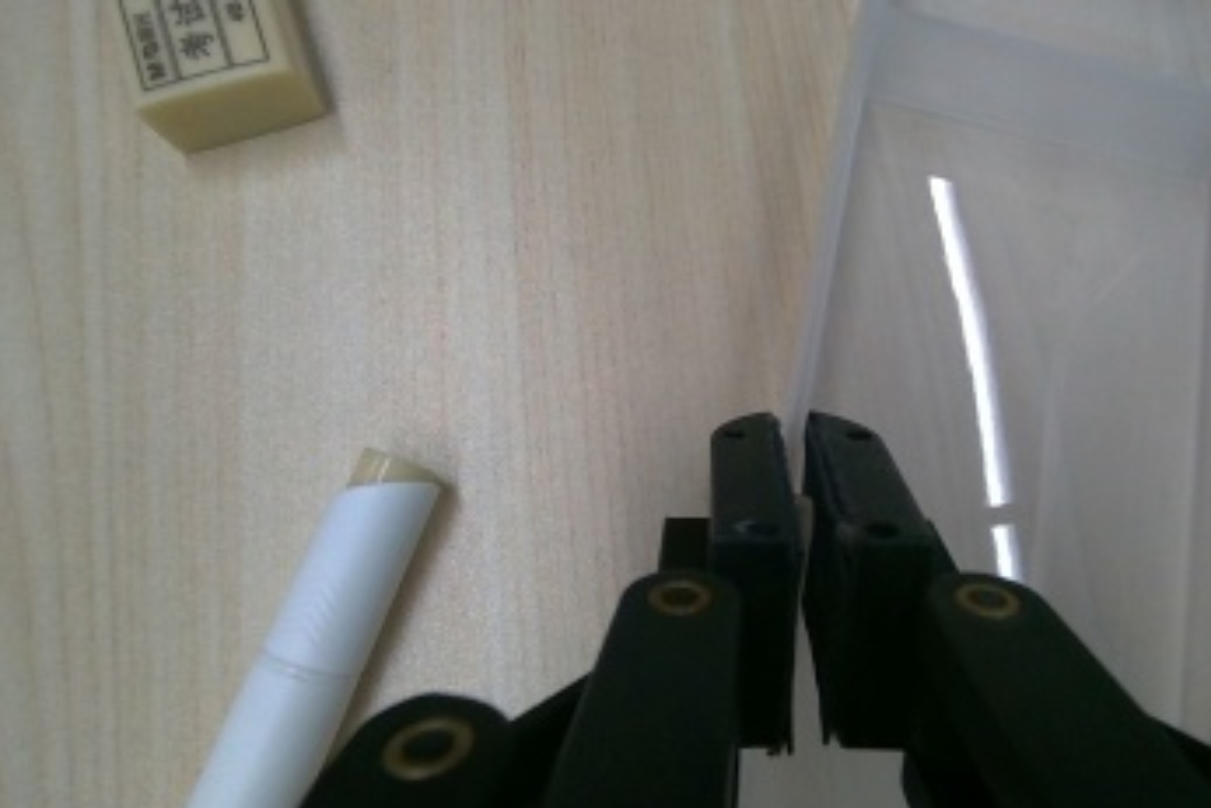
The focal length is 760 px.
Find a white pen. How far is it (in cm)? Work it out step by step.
Location: (278, 732)
Edge pixels: (266, 638), (355, 678)
Span in pixels = √((355 − 266)² + (678 − 638)²) = 98 px
Physical span ≈ 1.2 cm
Depth = focal length × physical span ÷ span in pixels = 760 × 1.2 ÷ 98 = 9.3 cm
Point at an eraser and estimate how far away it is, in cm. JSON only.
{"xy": [215, 57], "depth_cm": 10.9}
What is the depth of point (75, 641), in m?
0.103
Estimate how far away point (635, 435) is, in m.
0.115
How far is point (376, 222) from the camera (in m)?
0.119
